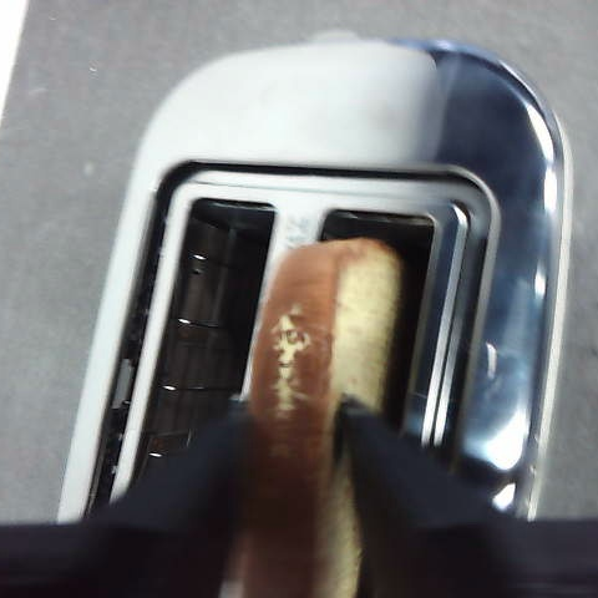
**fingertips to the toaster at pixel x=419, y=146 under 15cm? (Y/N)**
Y

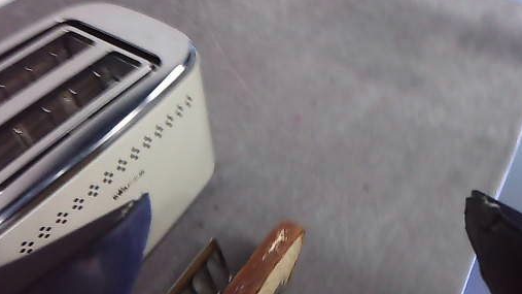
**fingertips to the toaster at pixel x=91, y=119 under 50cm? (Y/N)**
Y

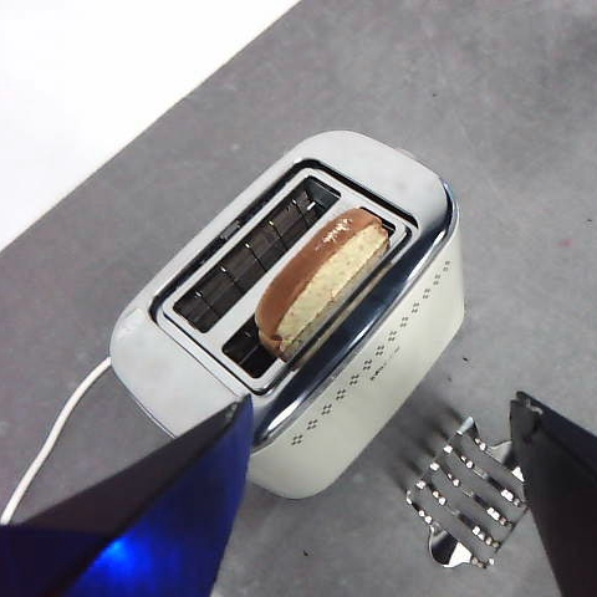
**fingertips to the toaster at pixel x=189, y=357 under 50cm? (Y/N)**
Y

